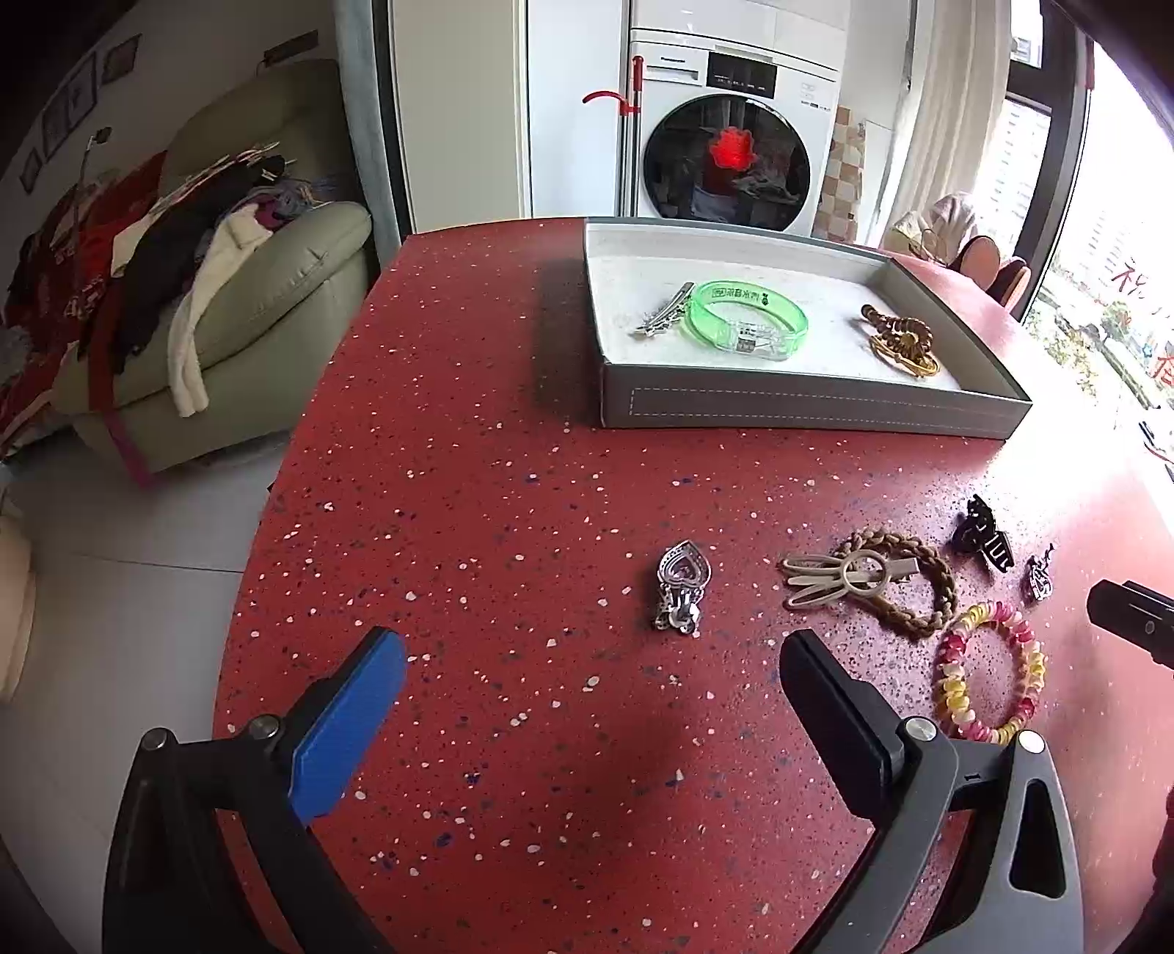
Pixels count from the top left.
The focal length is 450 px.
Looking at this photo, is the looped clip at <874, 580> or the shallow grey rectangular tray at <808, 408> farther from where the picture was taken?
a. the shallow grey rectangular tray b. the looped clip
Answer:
a. the shallow grey rectangular tray
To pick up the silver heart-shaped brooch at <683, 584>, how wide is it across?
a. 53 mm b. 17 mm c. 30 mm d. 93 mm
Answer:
b. 17 mm
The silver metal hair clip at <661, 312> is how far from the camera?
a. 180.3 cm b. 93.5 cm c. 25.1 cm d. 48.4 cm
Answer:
c. 25.1 cm
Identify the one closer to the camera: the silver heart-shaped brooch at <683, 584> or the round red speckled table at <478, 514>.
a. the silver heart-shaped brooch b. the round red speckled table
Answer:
a. the silver heart-shaped brooch
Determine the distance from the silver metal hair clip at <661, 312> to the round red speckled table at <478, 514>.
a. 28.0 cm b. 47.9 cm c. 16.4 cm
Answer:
c. 16.4 cm
